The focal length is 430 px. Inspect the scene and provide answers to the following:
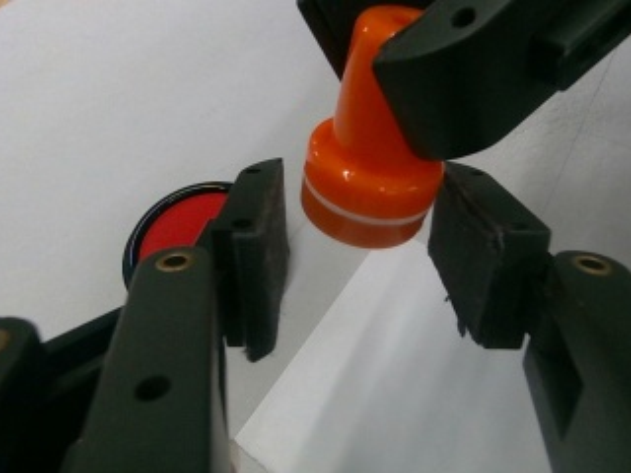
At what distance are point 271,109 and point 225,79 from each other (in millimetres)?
40

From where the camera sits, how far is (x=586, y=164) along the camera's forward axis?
204mm

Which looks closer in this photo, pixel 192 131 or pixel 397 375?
pixel 397 375

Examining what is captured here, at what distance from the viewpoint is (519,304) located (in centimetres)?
7.8

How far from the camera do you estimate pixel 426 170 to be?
0.242 feet

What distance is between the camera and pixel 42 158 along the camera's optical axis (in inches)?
9.21

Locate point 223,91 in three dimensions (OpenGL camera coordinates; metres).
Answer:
(-0.053, 0.085, -0.252)

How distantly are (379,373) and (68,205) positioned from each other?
0.557ft

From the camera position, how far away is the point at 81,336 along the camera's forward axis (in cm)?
6.4

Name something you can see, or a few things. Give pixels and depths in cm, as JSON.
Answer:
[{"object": "white sheet", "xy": [426, 393], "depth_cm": 15.5}]

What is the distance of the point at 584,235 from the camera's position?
7.23 inches

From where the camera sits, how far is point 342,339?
16.8 cm

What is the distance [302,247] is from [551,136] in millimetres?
141

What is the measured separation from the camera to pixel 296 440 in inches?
5.91

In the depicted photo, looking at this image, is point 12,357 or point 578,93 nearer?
point 12,357

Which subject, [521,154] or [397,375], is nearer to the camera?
[397,375]

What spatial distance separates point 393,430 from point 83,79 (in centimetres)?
26.5

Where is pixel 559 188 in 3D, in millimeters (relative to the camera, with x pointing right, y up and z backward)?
(116, 23, -198)
